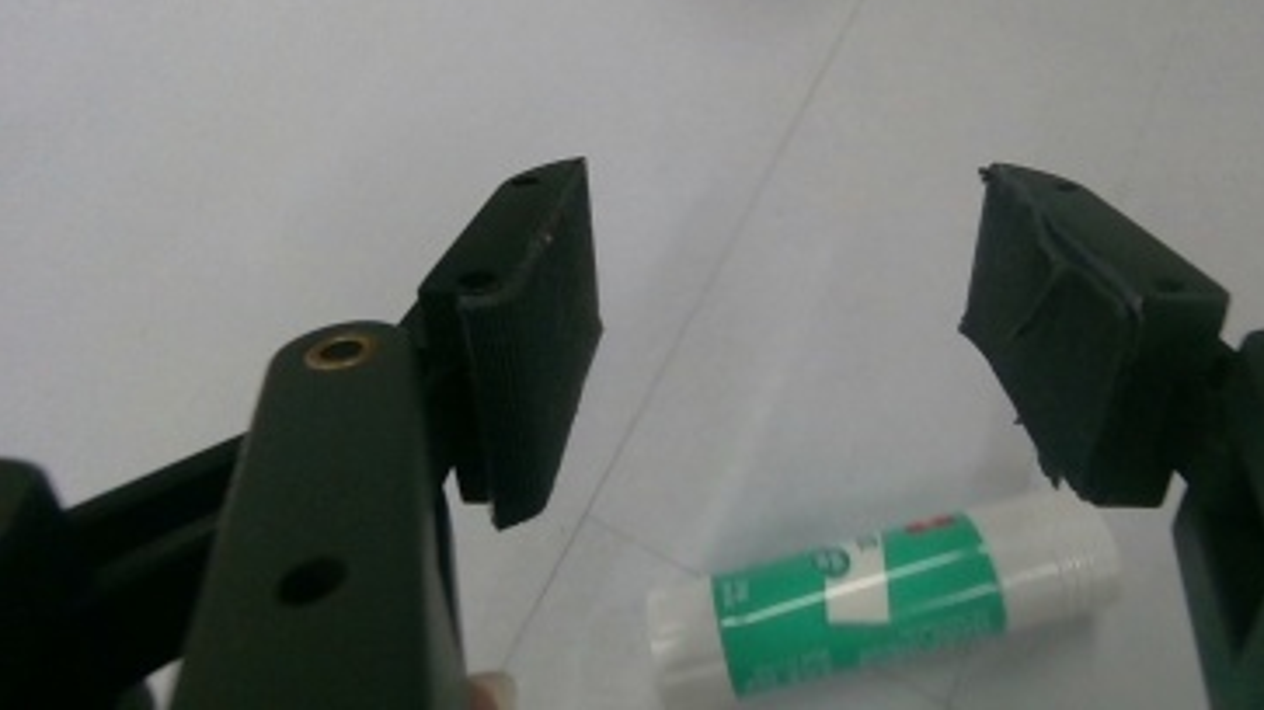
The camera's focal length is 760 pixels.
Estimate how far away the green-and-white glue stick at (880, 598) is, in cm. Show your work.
Physical size ≈ 9.8 cm
Opposite edges: (655, 658), (1110, 538)
Size in pixels = √((1110 - 655)² + (658 - 538)²) = 471 px
Distance from the camera = focal length · physical size / size in pixels = 760 · 9.8 / 471 = 15.8 cm
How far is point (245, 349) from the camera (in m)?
0.205
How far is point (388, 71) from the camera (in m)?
0.237
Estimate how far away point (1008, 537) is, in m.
0.158
